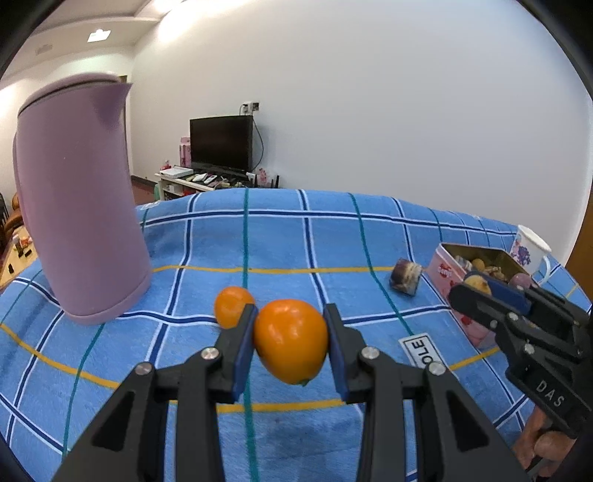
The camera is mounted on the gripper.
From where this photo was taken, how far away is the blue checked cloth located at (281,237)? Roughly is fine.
28 cm
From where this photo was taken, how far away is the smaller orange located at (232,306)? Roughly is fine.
17 cm
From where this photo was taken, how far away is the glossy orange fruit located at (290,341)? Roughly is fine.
9 cm
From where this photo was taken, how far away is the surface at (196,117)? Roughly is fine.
184 cm
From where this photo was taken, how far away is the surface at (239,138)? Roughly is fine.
151 cm
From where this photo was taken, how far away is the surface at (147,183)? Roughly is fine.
298 cm
